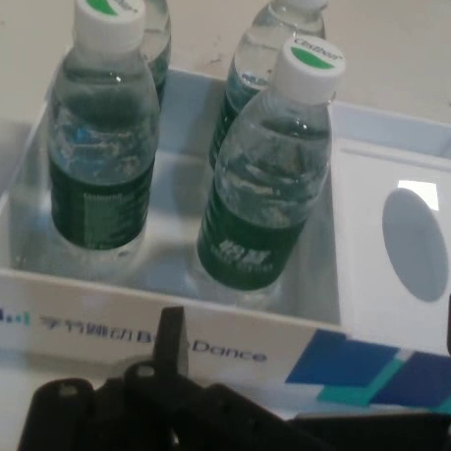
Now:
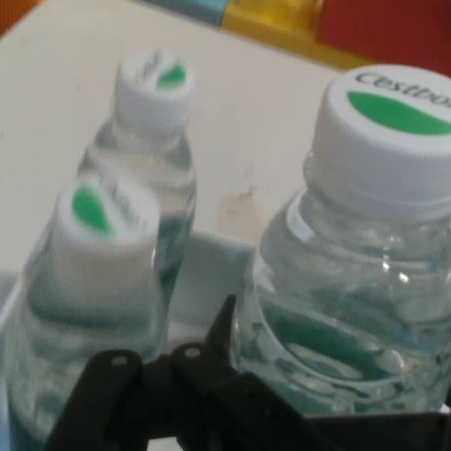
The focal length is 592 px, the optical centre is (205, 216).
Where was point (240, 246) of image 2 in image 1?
[208, 79]
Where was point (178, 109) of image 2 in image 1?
out of view
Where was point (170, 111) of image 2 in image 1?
out of view
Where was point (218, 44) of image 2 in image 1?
out of view
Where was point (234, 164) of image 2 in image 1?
[203, 37]
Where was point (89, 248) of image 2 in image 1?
[100, 24]
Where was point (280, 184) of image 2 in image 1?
hidden
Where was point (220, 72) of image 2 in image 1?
out of view
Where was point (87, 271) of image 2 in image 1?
[100, 45]
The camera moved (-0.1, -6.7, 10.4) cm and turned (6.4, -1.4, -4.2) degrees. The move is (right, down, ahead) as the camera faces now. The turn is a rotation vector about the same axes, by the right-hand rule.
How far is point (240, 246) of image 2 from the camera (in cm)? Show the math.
Match in image 1: (208, 79)
Lens distortion: small
Corrected for the turn = (208, 79) rotated by (-6.4, 1.4, 4.2) degrees = (230, 148)
Shift in y = 148 - 246 = -98 px
Pixels from centre = 148 - 216 = -68 px
Depth = (focal length * move down - pixels from centre * move ahead) / shift = (592 * (-6.7) - (-68) * 10.4) / (-98) = (-3966.4 - (-707.2)) / (-98) = -3259.2 / (-98) = 33.3 cm
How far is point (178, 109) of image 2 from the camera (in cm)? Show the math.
Match in image 1: out of view, so can't triangulate
Depth ~ 23.9 cm
